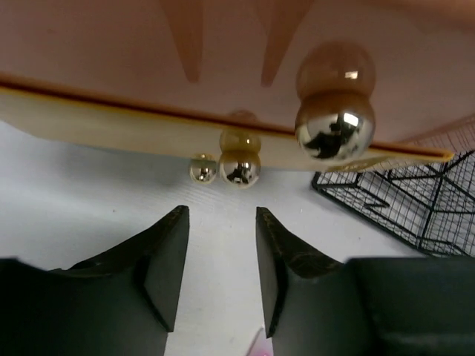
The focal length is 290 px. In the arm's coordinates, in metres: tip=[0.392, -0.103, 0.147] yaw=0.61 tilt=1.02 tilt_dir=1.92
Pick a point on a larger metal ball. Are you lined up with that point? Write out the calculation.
Larger metal ball: at (335, 122)
Where the gripper would land if lowered vertically: (172, 209)
Gap right in the image ≈ 0.004 m
Gap up in the image ≈ 0.027 m
Image right, in the arm's axes = (cos(yaw), sin(yaw)) = (cos(0.61), sin(0.61)) = (0.820, 0.573)
Image up, in the arm's axes = (-sin(yaw), cos(yaw)) = (-0.573, 0.820)
Move = gap right × image right + gap up × image up = 0.004 × (0.820, 0.573) + 0.027 × (-0.573, 0.820) = (-0.012, 0.024) m
New position = tip + move = (0.392, -0.103) + (-0.012, 0.024) = (0.380, -0.079) m
Distance to move = √((-0.012)² + 0.024²) = 0.027 m
Lined up (within 0.02 m)? 0.027 ≥ 0.02, so no
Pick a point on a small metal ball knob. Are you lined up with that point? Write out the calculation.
Small metal ball knob: at (240, 166)
Where the gripper would land if lowered vertically: (172, 209)
Gap right in the image ≈ 0.005 m
Gap up in the image ≈ 0.023 m
Image right, in the arm's axes = (cos(yaw), sin(yaw)) = (cos(0.61), sin(0.61)) = (0.820, 0.573)
Image up, in the arm's axes = (-sin(yaw), cos(yaw)) = (-0.573, 0.820)
Move = gap right × image right + gap up × image up = 0.005 × (0.820, 0.573) + 0.023 × (-0.573, 0.820) = (-0.009, 0.022) m
New position = tip + move = (0.392, -0.103) + (-0.009, 0.022) = (0.383, -0.081) m
Distance to move = √((-0.009)² + 0.022²) = 0.024 m
Lined up (within 0.02 m)? 0.024 ≥ 0.02, so no
